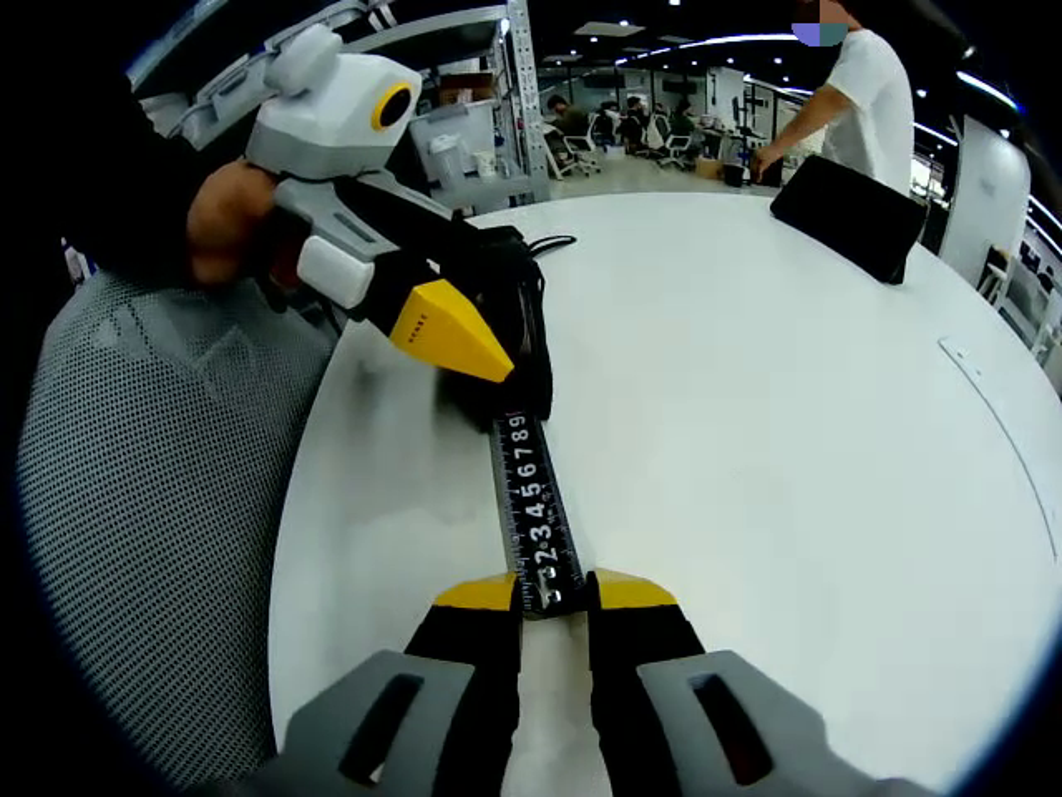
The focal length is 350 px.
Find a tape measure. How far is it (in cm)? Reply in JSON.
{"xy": [543, 557], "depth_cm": 11.7}
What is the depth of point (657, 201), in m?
0.438
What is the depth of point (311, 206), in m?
0.106
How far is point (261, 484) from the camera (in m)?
0.172
